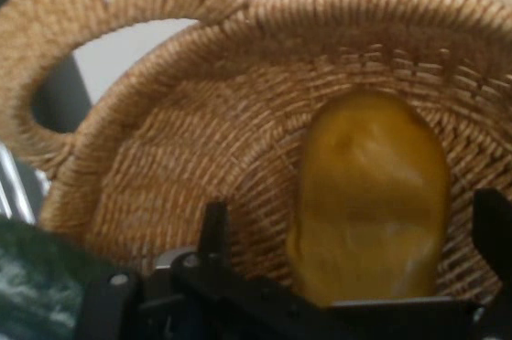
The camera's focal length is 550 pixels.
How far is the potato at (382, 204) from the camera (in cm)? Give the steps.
Physical span ≈ 5.4 cm
Edges: (299, 190), (448, 216)
Apparent span = √((448 - 299)² + (216 - 190)²) = 151 px
Distance = focal length × physical span / apparent span = 550 × 5.4 / 151 = 19.7 cm
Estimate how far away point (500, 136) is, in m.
0.21
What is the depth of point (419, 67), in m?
0.21
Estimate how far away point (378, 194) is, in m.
0.20
